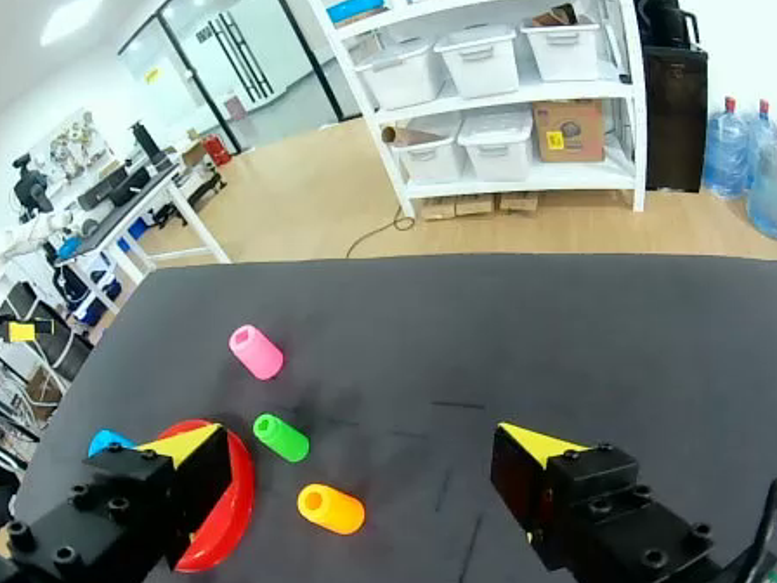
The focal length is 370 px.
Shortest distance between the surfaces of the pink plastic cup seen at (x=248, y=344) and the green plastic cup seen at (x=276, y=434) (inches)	4 inches
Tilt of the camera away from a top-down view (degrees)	48°
